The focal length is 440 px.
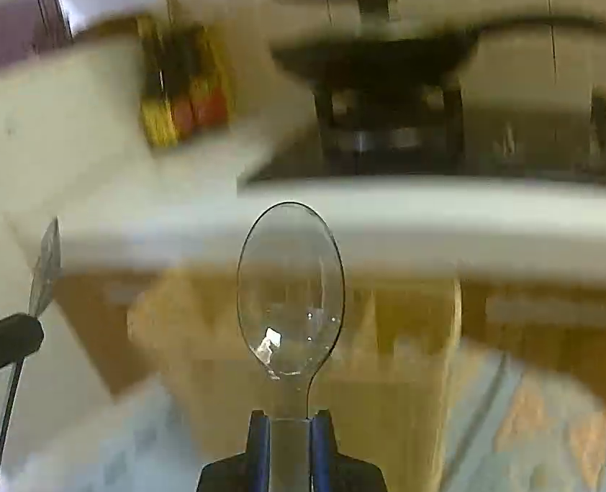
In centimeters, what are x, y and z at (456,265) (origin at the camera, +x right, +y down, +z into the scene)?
(13.8, 1.4, 38.0)

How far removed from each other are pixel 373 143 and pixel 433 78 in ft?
0.407

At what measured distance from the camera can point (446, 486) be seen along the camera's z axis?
265 millimetres

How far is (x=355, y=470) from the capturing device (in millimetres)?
90

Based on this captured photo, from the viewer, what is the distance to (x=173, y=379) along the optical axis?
25.8 cm

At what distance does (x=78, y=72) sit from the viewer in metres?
0.689

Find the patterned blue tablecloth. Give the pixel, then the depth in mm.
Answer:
(568, 472), 248 mm

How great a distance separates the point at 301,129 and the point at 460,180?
380mm

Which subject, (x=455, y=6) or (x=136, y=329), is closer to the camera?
(x=136, y=329)

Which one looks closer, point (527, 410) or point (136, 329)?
point (136, 329)

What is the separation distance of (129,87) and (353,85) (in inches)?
19.35

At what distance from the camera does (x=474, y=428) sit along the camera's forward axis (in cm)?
30.4

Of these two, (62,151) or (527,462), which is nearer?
(527,462)

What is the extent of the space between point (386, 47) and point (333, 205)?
0.221 metres

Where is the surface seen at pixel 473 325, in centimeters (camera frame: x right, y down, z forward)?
(17.2, 7.5, 41.5)

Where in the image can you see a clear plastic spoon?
(291, 293)

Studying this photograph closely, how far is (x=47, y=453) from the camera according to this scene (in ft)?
1.133

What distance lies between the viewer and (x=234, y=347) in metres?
0.209

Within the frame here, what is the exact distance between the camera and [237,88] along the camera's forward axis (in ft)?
3.268
